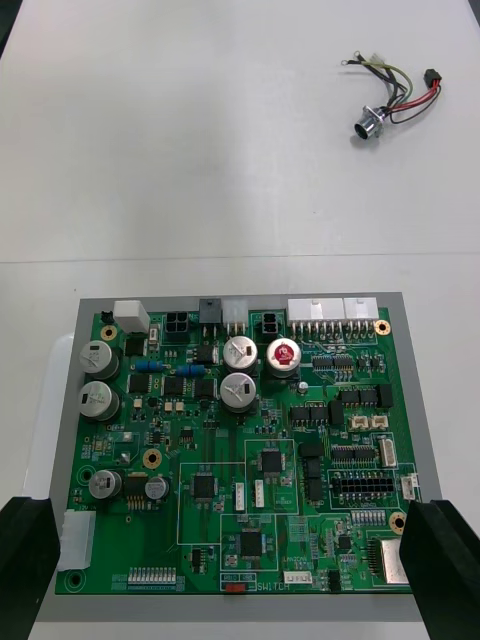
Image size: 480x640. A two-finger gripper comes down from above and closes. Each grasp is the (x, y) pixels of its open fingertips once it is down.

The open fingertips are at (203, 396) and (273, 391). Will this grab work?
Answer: Yes

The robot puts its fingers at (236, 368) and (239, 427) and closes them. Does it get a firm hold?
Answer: No

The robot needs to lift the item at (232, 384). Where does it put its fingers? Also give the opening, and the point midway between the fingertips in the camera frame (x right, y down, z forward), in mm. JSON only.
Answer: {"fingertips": [[202, 397], [274, 396]], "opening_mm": 38, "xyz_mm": [2, 40, 207]}

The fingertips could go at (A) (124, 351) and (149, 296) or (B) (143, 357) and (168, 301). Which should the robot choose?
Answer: A

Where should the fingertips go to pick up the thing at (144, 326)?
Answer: [[99, 317], [172, 328]]

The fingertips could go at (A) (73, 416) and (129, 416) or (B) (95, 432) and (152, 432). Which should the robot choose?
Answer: A

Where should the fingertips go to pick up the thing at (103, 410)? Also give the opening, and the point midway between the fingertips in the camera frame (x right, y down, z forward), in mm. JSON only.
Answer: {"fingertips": [[68, 403], [138, 403]], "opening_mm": 38, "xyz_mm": [-70, 44, 209]}

